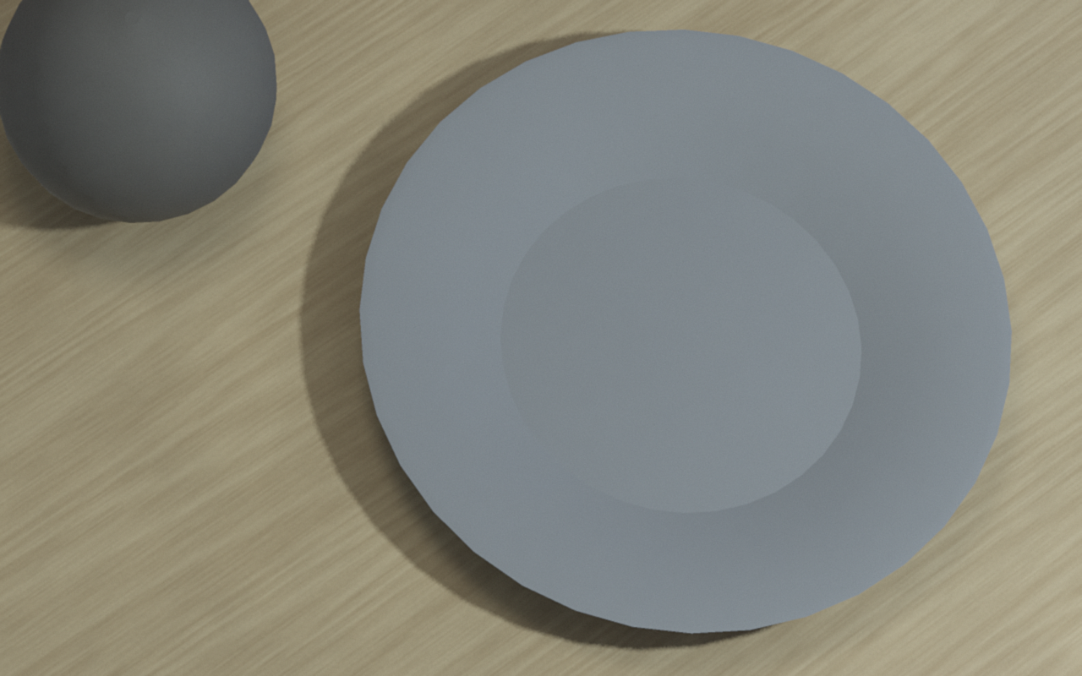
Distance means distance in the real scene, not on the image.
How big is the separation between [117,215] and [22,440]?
2.31 inches

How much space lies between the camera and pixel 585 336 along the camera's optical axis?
2.846 ft

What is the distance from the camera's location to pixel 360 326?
2.849 feet

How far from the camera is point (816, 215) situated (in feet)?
2.89

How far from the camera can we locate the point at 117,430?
33.60 inches

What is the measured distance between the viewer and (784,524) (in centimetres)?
84.7

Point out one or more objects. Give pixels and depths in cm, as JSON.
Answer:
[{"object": "plate", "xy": [685, 331], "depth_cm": 87.0}]

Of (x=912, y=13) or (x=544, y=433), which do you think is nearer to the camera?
(x=544, y=433)

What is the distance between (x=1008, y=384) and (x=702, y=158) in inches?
3.77

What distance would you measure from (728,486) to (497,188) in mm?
93

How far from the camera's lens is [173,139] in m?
0.82

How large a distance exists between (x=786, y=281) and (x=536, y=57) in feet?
0.27

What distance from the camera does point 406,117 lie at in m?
0.89

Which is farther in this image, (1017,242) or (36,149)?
(1017,242)

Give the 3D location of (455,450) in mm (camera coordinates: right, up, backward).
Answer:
(-20, -27, -843)

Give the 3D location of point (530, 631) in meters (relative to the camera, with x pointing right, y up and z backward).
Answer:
(-0.002, -0.069, -0.842)

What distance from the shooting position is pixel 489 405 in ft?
2.81
